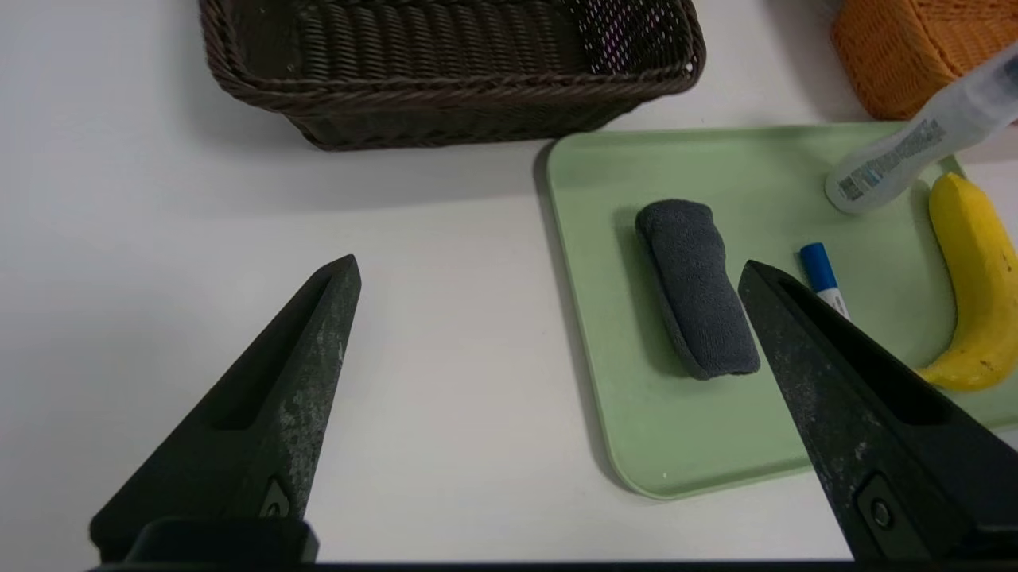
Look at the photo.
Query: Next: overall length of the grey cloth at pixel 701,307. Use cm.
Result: It's about 12.3 centimeters long.
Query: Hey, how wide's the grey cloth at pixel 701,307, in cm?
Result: About 4.6 centimeters across.
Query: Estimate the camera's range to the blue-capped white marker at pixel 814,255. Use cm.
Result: That's 38.7 centimeters.
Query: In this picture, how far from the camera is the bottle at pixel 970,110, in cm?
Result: I'd estimate 31.9 centimeters.
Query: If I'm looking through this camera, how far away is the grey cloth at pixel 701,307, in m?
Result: Close to 0.326 meters.
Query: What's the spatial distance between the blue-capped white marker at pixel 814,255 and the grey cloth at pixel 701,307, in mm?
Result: Looks like 131 millimeters.
